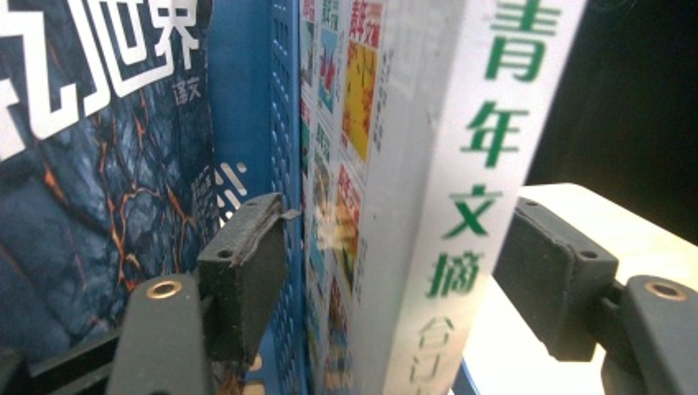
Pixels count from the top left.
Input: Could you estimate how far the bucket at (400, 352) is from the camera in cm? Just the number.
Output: no bucket in view
Input: Is a dark magazine visible? (yes/no)
Output: yes
Input: From point (298, 321), how far is point (196, 213) in cm? Just the number.
Output: 8.5
